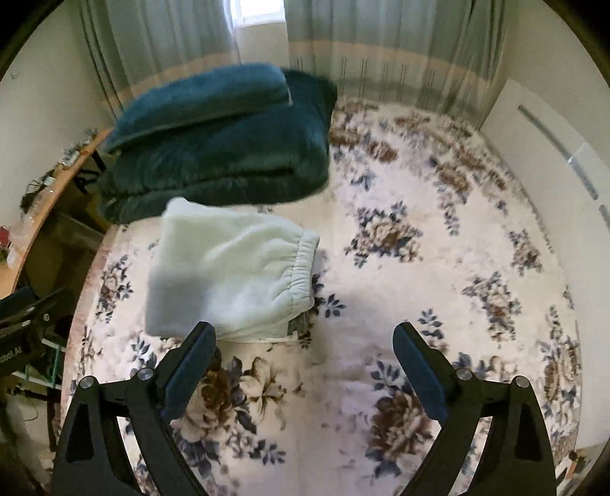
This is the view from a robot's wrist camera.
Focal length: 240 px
Could you estimate how far the surface at [413, 210] is from the camera?
[A] 65.1 cm
[B] 264.0 cm
[C] 103.8 cm
[D] 165.6 cm
[A]
Which is closer: the surface at [295, 432], the surface at [446, 320]?
[A] the surface at [295, 432]
[B] the surface at [446, 320]
[A]
At what distance from the camera does the surface at [296, 66] appear?
[A] 167.4 cm
[B] 104.6 cm
[C] 65.4 cm
[D] 40.8 cm
[B]
Estimate how far the surface at [221, 96] lies from the surface at [413, 210] in the physical scene.
[A] 15.6 cm
[B] 138.4 cm
[C] 32.3 cm
[D] 66.9 cm
[D]
camera to the surface at [221, 96] longer than camera to the surface at [320, 439]?
[A] Yes
[B] No
[A]
distance camera the surface at [437, 191]
[A] 139.9 cm
[B] 69.4 cm
[C] 282.2 cm
[B]
